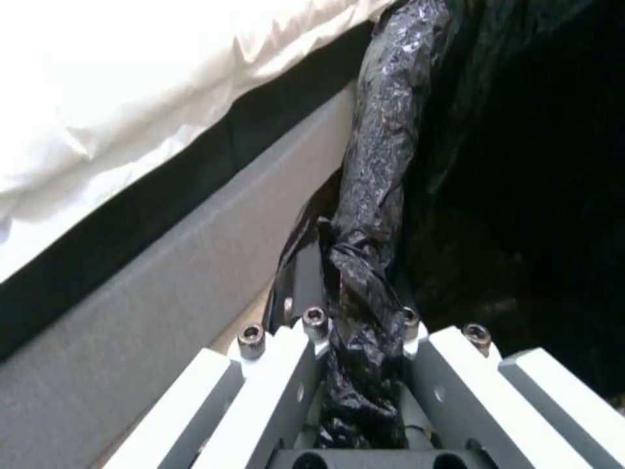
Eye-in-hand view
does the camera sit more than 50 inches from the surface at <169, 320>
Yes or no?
no

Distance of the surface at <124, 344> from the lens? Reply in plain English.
The depth of the surface at <124, 344> is 0.428 meters.

